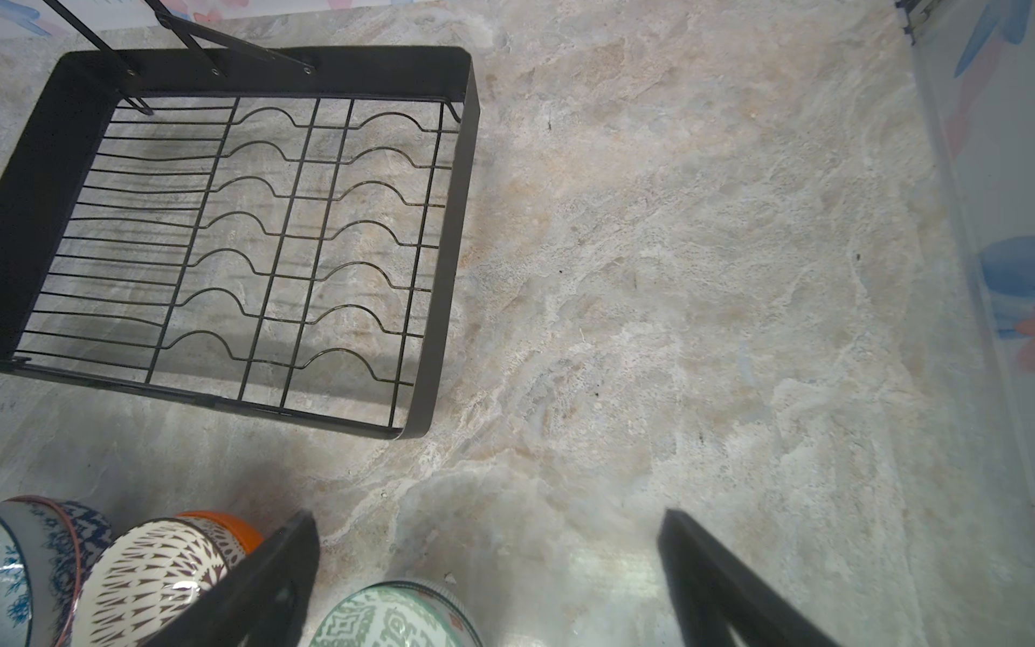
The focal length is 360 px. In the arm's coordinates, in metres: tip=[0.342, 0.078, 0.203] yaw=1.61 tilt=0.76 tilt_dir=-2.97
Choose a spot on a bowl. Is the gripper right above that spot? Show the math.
Bowl: pixel (163, 562)
Going straight down, the gripper lands at: (516, 468)
Offset right in the image ≈ -0.245 m
Offset up in the image ≈ -0.056 m
Image right, in the arm's axes = (cos(yaw), sin(yaw)) = (cos(1.61), sin(1.61)) = (-0.039, 0.999)
Image up, in the arm's axes = (-sin(yaw), cos(yaw)) = (-0.999, -0.039)
Move = offset right × image right + offset up × image up = -0.245 × (-0.039, 0.999) + (-0.056) × (-0.999, -0.039) = (0.065, -0.243) m
Goal = tip + move = (0.342, 0.078) + (0.065, -0.243) = (0.407, -0.165) m
Distance to move = √(0.065² + (-0.243)²) = 0.252 m
Lined up (within 0.02 m)? 0.252 ≥ 0.02, so no
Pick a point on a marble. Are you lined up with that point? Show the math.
Marble: pixel (717, 349)
Going straight down, the gripper lands at: (516, 468)
Offset right in the image ≈ 0.156 m
Offset up in the image ≈ 0.082 m
Image right, in the arm's axes = (cos(yaw), sin(yaw)) = (cos(1.61), sin(1.61)) = (-0.039, 0.999)
Image up, in the arm's axes = (-sin(yaw), cos(yaw)) = (-0.999, -0.039)
Move = offset right × image right + offset up × image up = 0.156 × (-0.039, 0.999) + 0.082 × (-0.999, -0.039) = (-0.088, 0.153) m
Goal = tip + move = (0.342, 0.078) + (-0.088, 0.153) = (0.254, 0.231) m
Distance to move = √((-0.088)² + 0.153²) = 0.177 m
Lined up (within 0.02 m)? 0.177 ≥ 0.02, so no
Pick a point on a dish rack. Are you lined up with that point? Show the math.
Dish rack: pixel (235, 192)
Going straight down, the gripper lands at: (516, 468)
Offset right in the image ≈ -0.272 m
Offset up in the image ≈ 0.241 m
Image right, in the arm's axes = (cos(yaw), sin(yaw)) = (cos(1.61), sin(1.61)) = (-0.039, 0.999)
Image up, in the arm's axes = (-sin(yaw), cos(yaw)) = (-0.999, -0.039)
Move = offset right × image right + offset up × image up = -0.272 × (-0.039, 0.999) + 0.241 × (-0.999, -0.039) = (-0.230, -0.281) m
Goal = tip + move = (0.342, 0.078) + (-0.230, -0.281) = (0.112, -0.203) m
Distance to move = √((-0.230)² + (-0.281)²) = 0.363 m
Lined up (within 0.02 m)? 0.363 ≥ 0.02, so no
